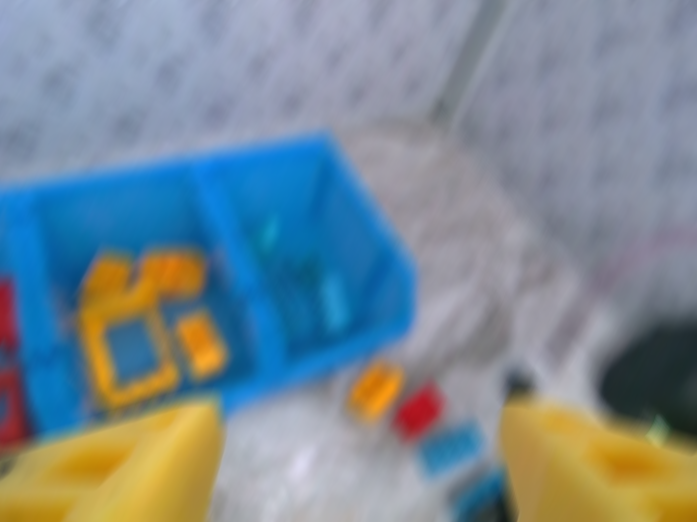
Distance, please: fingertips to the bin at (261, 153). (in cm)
40.8 cm.
